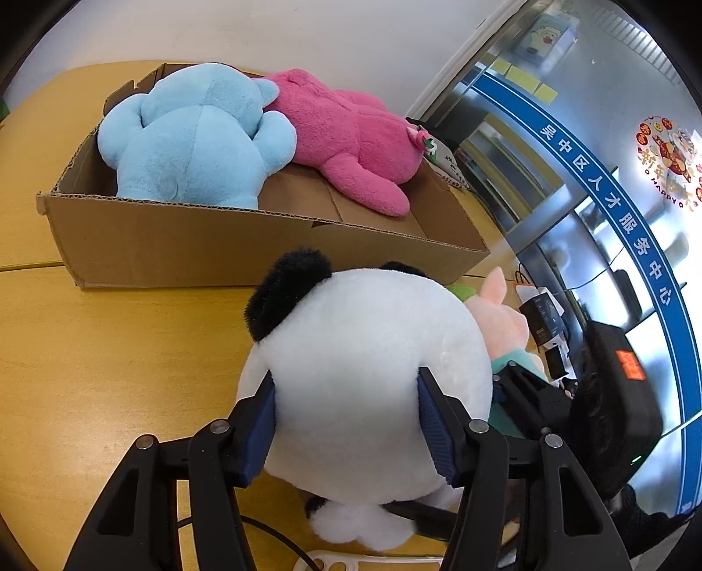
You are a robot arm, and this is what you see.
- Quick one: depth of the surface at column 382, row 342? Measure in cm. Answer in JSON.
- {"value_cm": 10.9}
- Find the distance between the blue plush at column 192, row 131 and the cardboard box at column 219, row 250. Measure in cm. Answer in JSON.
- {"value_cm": 9.0}
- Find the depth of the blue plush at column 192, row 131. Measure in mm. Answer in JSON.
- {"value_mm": 136}
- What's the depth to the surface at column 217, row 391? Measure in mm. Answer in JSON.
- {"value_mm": 160}
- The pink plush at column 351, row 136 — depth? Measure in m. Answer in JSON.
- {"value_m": 0.311}
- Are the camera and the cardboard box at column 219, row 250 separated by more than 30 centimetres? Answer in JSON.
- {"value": false}
